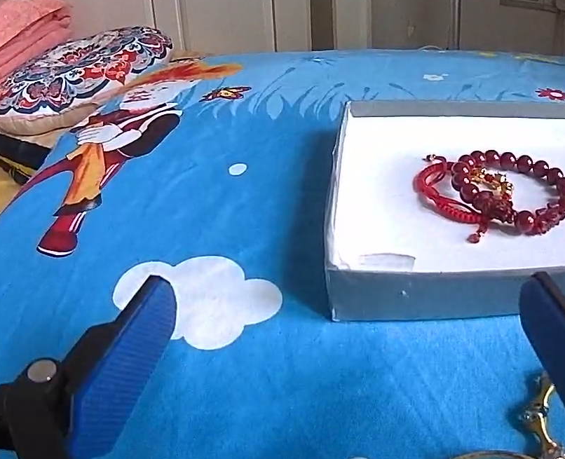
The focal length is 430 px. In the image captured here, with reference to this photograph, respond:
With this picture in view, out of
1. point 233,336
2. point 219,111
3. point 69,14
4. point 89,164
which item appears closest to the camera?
point 233,336

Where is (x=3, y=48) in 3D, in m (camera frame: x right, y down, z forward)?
(-0.702, -0.395, 0.829)

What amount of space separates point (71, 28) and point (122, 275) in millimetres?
1119

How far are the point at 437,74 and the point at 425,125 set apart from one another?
0.518ft

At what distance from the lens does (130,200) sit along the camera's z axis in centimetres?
28.6

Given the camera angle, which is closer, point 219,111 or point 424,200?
point 424,200

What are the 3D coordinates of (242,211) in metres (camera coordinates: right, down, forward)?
(-0.024, -0.010, 0.262)

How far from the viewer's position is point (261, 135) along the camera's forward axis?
0.336 m

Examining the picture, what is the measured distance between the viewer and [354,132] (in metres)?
0.291

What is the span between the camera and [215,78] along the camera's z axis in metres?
0.435

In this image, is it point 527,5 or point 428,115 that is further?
point 527,5

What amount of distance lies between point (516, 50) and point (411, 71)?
48.0 centimetres

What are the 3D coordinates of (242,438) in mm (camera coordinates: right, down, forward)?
(-17, 80, 151)

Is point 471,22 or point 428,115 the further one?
point 471,22

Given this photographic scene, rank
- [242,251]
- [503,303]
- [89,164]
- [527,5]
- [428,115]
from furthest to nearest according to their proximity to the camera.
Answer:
[527,5]
[89,164]
[428,115]
[242,251]
[503,303]

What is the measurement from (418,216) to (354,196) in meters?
0.039

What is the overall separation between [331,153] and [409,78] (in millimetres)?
167

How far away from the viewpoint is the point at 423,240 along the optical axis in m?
0.218

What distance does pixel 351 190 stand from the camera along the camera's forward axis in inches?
9.89

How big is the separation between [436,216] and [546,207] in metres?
0.070

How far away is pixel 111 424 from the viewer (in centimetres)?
8.1

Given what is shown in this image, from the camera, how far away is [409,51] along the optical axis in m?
0.465

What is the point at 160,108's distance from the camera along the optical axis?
15.49 inches
